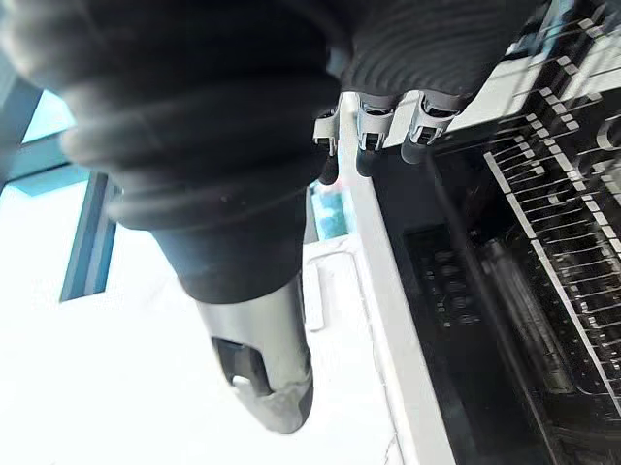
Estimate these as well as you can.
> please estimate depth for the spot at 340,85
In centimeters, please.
6.8 centimeters
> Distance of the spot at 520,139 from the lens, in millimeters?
526 millimeters
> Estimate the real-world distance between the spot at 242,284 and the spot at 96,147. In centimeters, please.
3.8 centimeters
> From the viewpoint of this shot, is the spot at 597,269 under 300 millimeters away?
no
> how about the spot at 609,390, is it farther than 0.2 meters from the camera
yes
